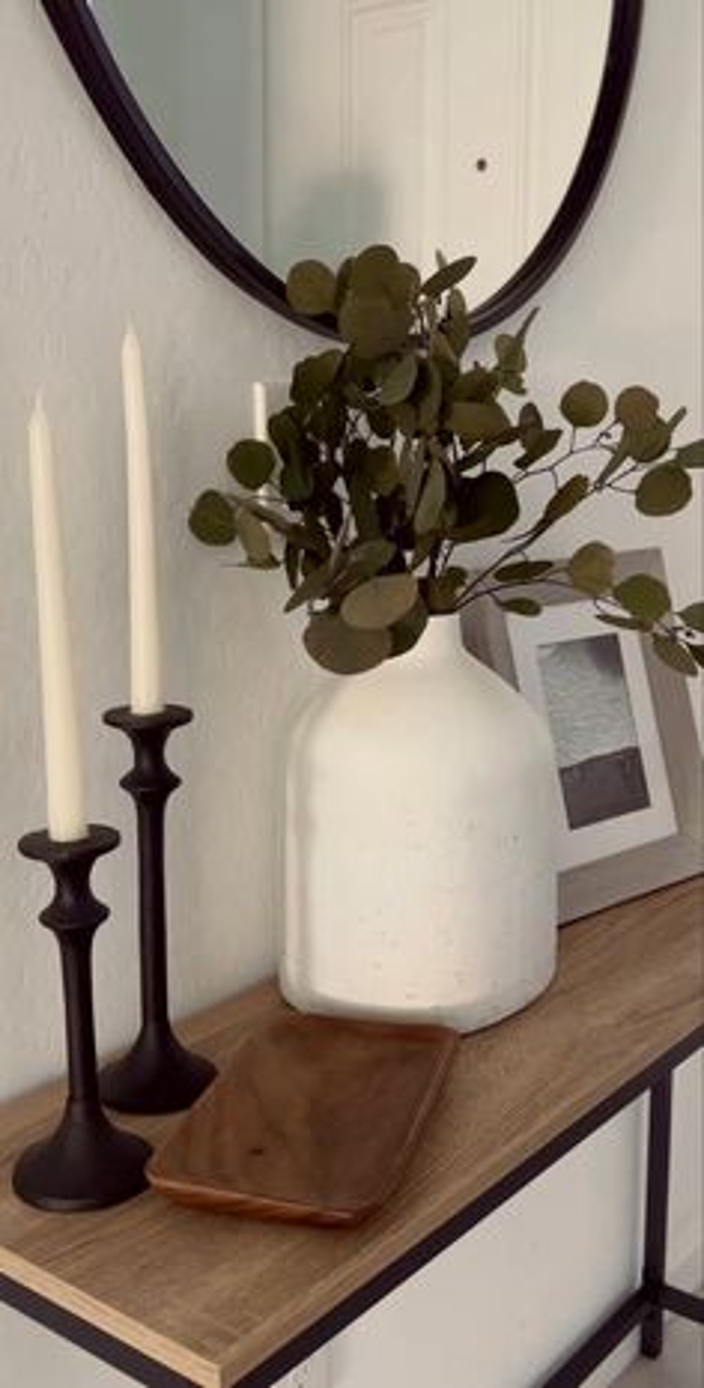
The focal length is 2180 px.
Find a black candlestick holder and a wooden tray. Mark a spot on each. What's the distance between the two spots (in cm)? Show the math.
Black candlestick holder: pixel (156, 1040), depth ≈ 129.3 cm
Wooden tray: pixel (308, 1120), depth ≈ 122.4 cm
Gap in the image plane ≈ 9.8 cm
Depth gap = 129.3 - 122.4 = 6.9 cm
Total distance = √(gap in the image plane² + depth gap²) = √(9.8² + 6.9²) = 12.0 cm
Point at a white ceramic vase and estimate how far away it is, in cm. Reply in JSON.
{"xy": [422, 843], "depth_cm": 131.8}
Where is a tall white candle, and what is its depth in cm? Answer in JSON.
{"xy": [55, 646], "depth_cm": 115.5}
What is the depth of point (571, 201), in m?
1.639
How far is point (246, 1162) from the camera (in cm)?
117.2
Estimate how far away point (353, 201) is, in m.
1.438
